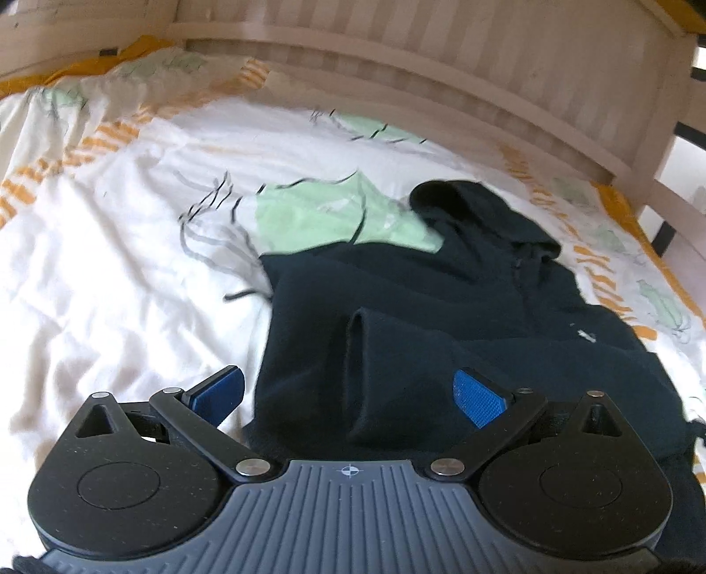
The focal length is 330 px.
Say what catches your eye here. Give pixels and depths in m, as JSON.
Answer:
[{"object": "white duvet", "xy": [110, 274], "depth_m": 0.180}, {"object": "slatted wooden headboard", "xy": [441, 66], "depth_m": 0.807}]

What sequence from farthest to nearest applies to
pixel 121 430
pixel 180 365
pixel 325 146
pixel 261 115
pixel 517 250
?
pixel 261 115, pixel 325 146, pixel 517 250, pixel 180 365, pixel 121 430

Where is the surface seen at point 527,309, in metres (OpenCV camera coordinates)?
(0.165, 0.021, 0.279)

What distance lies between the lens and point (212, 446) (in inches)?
2.55

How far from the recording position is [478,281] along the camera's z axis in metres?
0.29

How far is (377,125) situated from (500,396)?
68.0 cm

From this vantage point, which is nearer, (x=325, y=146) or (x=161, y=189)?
(x=161, y=189)

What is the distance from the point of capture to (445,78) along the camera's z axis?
0.83 m

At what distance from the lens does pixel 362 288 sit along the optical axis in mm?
220

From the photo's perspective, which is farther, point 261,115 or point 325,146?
point 261,115

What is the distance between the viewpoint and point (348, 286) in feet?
0.71

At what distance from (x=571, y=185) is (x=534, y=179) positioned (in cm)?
21.1

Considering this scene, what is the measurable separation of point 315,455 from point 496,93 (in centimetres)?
107.8

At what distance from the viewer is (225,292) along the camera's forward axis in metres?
0.20

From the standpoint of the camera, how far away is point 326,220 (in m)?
0.31

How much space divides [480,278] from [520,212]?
22.3 cm

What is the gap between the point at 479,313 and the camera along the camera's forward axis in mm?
249

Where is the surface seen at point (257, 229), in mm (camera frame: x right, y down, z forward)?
(-84, -51, 278)
